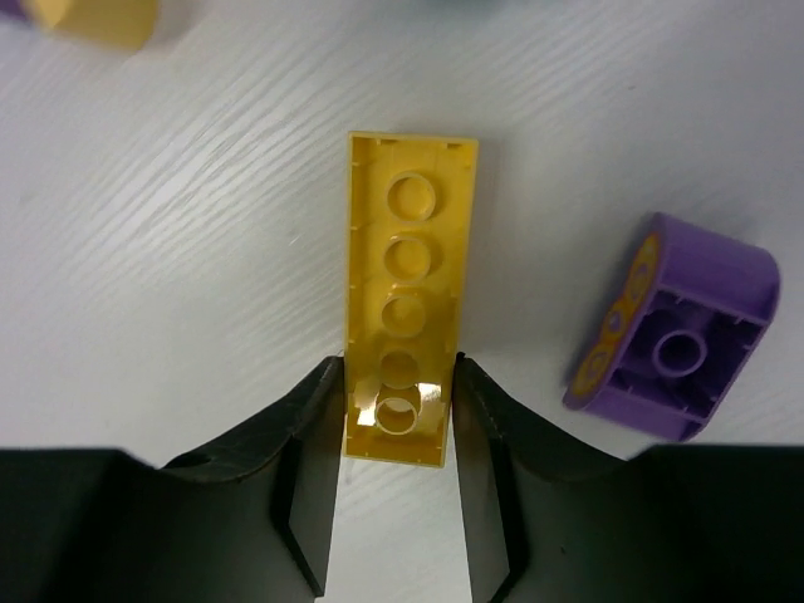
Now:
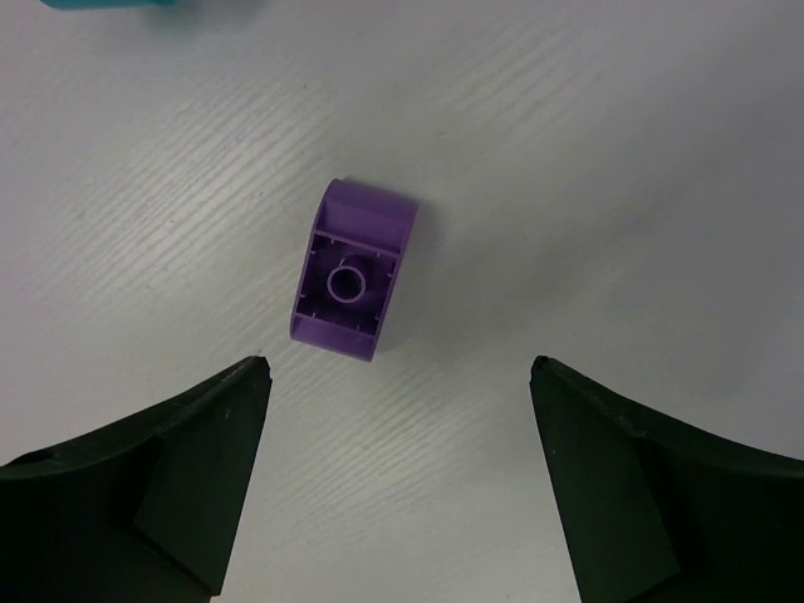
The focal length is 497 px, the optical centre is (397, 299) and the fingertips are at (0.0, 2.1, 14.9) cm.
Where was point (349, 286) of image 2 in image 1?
[676, 355]
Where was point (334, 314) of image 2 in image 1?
[652, 391]
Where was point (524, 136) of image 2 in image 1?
out of view
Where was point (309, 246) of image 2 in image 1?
[647, 305]
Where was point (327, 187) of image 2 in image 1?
[661, 225]
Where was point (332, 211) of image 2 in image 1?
[681, 260]
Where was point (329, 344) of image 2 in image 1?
[635, 425]
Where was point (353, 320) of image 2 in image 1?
[674, 400]
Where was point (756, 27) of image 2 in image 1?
out of view
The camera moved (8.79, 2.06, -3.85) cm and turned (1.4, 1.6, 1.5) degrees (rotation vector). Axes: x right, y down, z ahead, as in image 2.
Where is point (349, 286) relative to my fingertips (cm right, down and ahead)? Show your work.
Match in image 1: (676, 355)
Lens distortion: small
Corrected for the turn = (676, 355) rotated by (-1.4, -1.6, -1.5) degrees = (660, 359)
Disparity in x = 660 - 349 = 311 px
Pixels from centre = 660 - 397 = 263 px
Depth = (focal length * move right - pixels from centre * move ahead) / disparity = (497 * 8.79 - 263 * (-3.85)) / 311 = (4368.63 - (-1012.55)) / 311 = 5381.18 / 311 = 17.3 cm
Right of the camera = (x - centre x) * depth / focal length = (349 - 397) * 17.3 / 497 = -1.7 cm
Down from the camera = (y - centre y) * depth / focal length = (286 - 299) * 17.3 / 497 = -0.5 cm
Offset = (right, down, depth) - fingertips = (-1.7, -0.5, 17.3) - (0.0, 2.1, 14.9) = (-1.7, -2.6, 2.4) cm
Between the fingers? no
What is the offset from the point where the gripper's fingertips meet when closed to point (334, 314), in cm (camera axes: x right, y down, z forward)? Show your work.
Match in image 1: (652, 391)
Lens distortion: small
Corrected for the turn = (652, 391) rotated by (-1.4, -1.6, -1.5) degrees = (638, 396)
Disparity in x = 638 - 334 = 304 px
Pixels from centre = 638 - 397 = 241 px
Depth = (focal length * move right - pixels from centre * move ahead) / disparity = (497 * 8.79 - 241 * (-3.85)) / 304 = (4368.63 - (-927.85)) / 304 = 5296.48 / 304 = 17.4 cm
Right of the camera = (x - centre x) * depth / focal length = (334 - 397) * 17.4 / 497 = -2.2 cm
Down from the camera = (y - centre y) * depth / focal length = (314 - 299) * 17.4 / 497 = 0.5 cm
Offset = (right, down, depth) - fingertips = (-2.2, 0.5, 17.4) - (0.0, 2.1, 14.9) = (-2.2, -1.6, 2.5) cm
Between the fingers? no
